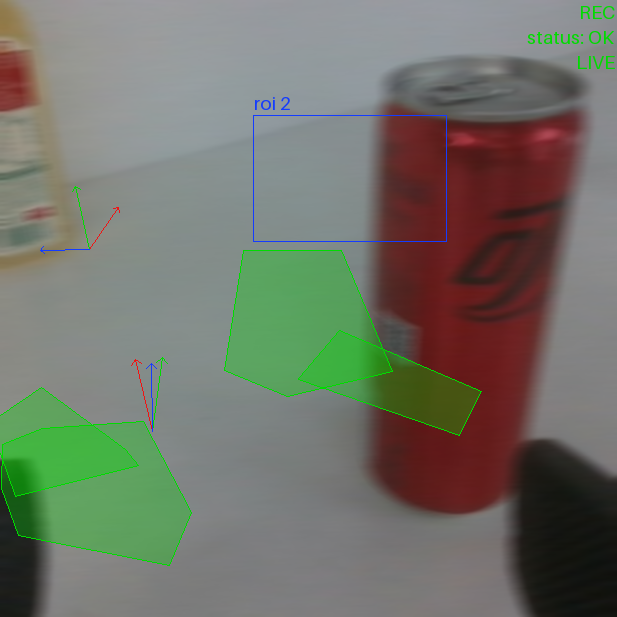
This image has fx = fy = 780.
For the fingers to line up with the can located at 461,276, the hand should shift fifty-four millimetres to the right.
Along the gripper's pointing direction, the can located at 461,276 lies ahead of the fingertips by one hundred five millimetres.
